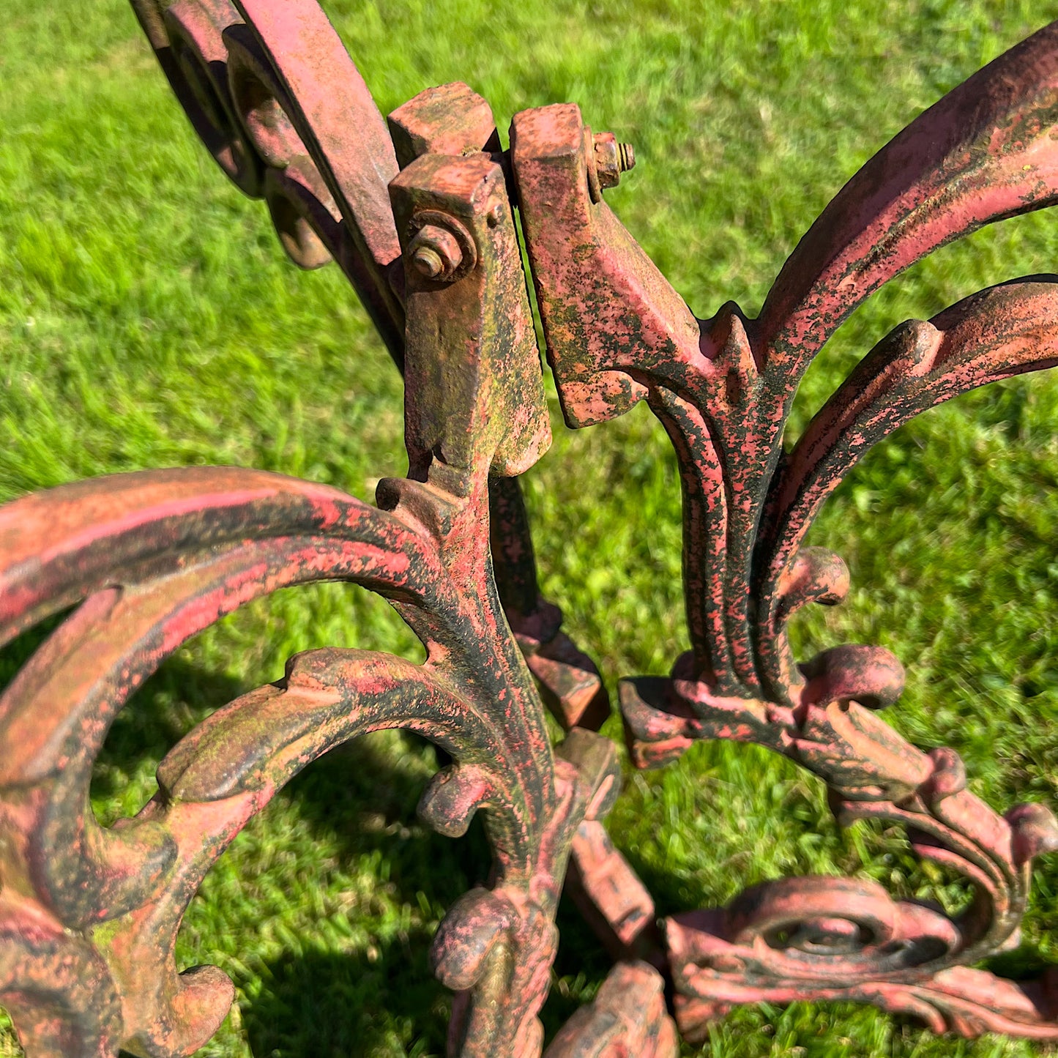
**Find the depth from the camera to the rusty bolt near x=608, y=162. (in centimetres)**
48

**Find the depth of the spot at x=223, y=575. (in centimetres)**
44

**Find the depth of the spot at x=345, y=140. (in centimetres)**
55

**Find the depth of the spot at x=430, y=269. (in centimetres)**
47

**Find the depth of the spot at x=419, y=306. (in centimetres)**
49

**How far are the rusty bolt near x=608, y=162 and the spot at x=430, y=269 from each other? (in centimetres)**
7

